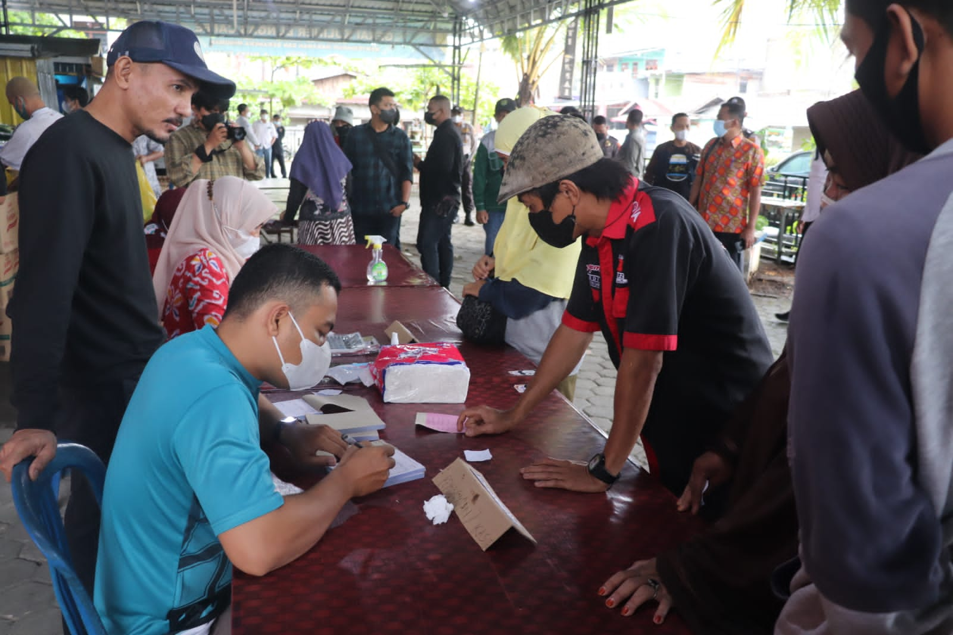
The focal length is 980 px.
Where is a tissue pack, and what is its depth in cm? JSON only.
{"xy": [422, 374], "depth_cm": 215.4}
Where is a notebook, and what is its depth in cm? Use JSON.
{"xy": [401, 468], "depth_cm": 179.4}
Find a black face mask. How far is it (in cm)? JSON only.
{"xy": [906, 97], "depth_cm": 102.8}
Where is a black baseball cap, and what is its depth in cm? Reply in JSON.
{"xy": [169, 53], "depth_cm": 194.1}
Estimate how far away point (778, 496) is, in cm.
136.4
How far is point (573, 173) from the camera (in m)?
1.892
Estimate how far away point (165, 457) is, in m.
1.520
